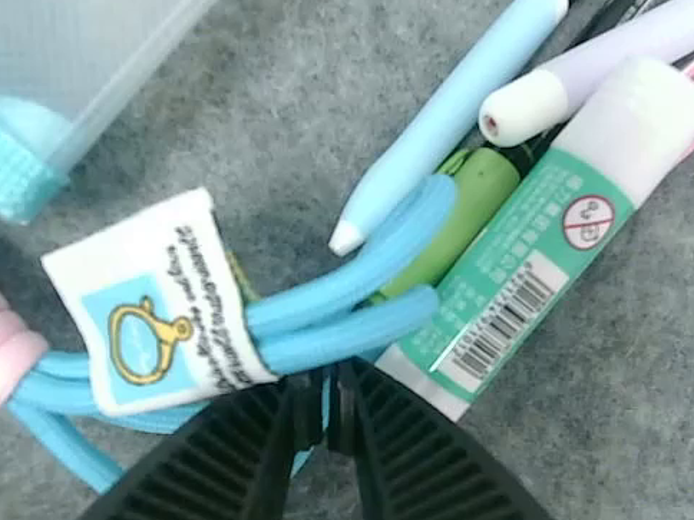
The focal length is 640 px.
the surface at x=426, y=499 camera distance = 8.8 cm
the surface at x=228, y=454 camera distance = 9.9 cm
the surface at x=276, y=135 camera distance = 12.9 cm
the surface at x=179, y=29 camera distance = 12.5 cm
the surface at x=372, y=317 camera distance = 10.1 cm
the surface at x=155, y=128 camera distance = 12.4 cm
